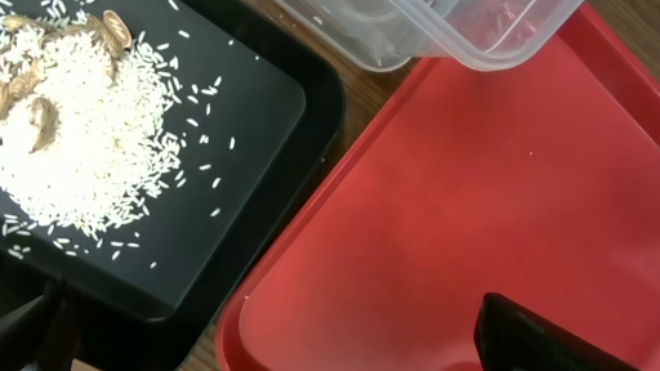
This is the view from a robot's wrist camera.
Q: What's the spacing between the jaw tips and the black tray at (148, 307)? [centimetres] Roughly is fine. Don't use digits.
A: Seventeen centimetres.
